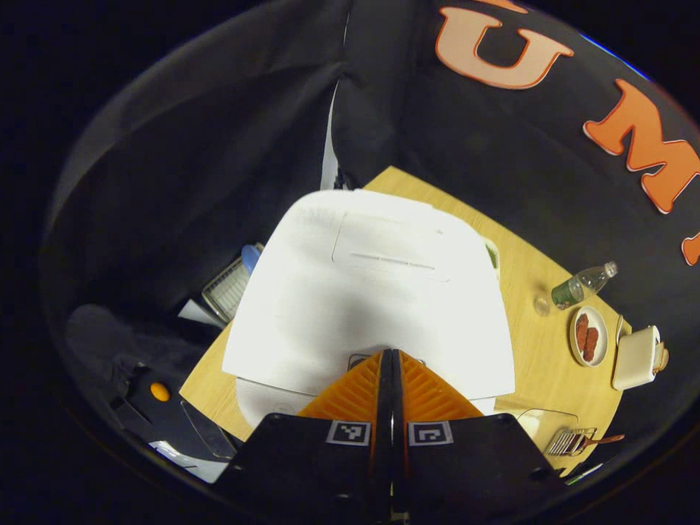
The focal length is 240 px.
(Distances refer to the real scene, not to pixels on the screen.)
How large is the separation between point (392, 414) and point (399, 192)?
580 mm

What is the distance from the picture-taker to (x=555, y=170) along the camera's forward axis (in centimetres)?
34.2

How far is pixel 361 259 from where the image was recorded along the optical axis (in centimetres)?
21.8

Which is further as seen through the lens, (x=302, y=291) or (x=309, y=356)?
(x=302, y=291)

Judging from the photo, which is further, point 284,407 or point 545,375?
point 545,375

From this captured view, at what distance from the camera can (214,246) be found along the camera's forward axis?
765 mm

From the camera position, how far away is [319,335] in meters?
0.17

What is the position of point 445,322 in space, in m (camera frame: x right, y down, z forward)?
(0.080, 0.059, 0.179)

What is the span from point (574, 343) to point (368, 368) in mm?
571

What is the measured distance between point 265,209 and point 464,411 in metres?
0.96

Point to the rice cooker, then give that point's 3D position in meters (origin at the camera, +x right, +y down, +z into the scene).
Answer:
(373, 292), at (0.020, 0.029, 0.198)

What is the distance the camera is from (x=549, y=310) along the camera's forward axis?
0.38 m

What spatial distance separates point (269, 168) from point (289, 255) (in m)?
0.66

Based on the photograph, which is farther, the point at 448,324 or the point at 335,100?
the point at 335,100

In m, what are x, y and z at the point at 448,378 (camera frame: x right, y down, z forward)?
(0.070, 0.099, 0.142)

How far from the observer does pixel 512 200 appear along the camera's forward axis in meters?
0.49

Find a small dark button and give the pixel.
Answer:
(359, 359)

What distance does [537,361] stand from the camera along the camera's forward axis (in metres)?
0.31

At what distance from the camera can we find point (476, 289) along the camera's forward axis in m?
0.20
